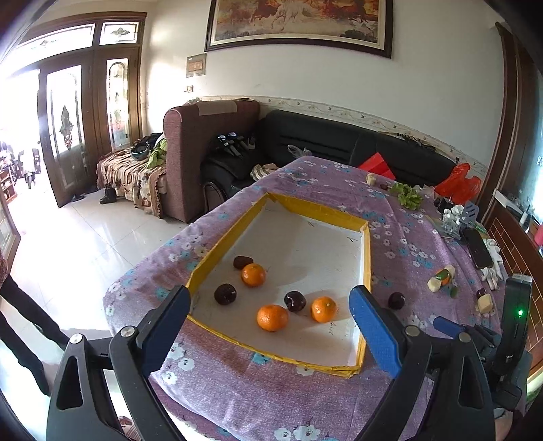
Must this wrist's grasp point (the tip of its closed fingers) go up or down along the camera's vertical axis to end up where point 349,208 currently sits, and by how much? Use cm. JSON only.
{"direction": "up", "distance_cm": 8.7}

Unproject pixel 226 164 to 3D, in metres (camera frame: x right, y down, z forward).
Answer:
(-0.296, -0.433, 1.355)

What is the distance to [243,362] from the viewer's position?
0.20 m

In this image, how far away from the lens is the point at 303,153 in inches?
57.82

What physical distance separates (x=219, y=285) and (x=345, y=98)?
1.84 m

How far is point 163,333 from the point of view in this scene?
0.245 feet

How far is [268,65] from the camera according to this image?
5.096 ft

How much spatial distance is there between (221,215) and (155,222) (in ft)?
4.80

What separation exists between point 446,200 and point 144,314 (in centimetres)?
90.9

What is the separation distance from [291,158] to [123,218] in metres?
1.58

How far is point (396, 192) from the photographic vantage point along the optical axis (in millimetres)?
606

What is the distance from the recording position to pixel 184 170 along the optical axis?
1323 mm

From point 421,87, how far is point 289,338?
200.9 cm

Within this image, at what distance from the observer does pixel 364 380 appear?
185 mm

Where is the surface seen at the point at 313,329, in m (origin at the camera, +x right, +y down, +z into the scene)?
(0.057, 0.133, 0.247)

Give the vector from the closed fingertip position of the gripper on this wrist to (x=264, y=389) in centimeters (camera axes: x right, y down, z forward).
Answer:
(-0.6, 13.6, 4.3)

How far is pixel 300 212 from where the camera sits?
451 mm

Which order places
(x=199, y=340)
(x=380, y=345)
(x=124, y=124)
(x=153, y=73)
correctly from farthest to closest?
(x=124, y=124) > (x=153, y=73) > (x=199, y=340) > (x=380, y=345)

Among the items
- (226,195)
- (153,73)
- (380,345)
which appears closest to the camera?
(380,345)

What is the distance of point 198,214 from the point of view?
5.383ft

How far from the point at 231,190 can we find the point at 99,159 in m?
1.95

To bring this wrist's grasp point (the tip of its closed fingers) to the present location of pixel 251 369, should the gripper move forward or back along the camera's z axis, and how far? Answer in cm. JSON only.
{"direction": "forward", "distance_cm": 6.5}

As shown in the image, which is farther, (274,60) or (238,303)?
(274,60)

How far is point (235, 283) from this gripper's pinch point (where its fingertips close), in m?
0.18

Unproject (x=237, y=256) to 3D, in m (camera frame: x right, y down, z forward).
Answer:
(-0.051, 0.044, 0.320)

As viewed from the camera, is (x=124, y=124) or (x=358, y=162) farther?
(x=124, y=124)
